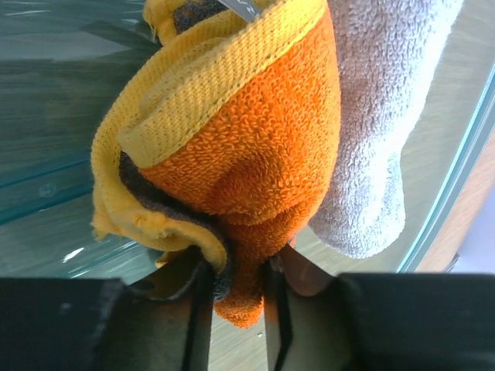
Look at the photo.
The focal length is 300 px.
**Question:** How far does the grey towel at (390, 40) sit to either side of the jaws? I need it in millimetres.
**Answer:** 49 millimetres right

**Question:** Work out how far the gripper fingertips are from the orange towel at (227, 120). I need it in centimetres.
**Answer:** 8.4 centimetres

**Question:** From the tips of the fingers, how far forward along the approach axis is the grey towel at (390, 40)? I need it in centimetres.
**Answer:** 1.4 centimetres

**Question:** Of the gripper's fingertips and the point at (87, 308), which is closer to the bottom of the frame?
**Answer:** the point at (87, 308)

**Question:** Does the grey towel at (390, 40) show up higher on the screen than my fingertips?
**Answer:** yes

